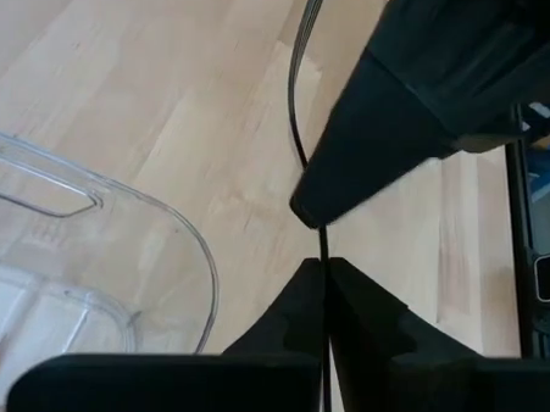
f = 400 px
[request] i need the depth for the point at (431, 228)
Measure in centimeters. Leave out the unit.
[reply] 33.1
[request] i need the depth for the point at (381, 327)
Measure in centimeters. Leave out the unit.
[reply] 6.6
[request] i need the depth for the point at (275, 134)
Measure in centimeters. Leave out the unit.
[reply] 30.0
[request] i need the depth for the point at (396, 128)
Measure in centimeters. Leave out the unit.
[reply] 8.6
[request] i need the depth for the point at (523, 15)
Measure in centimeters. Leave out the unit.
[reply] 7.7
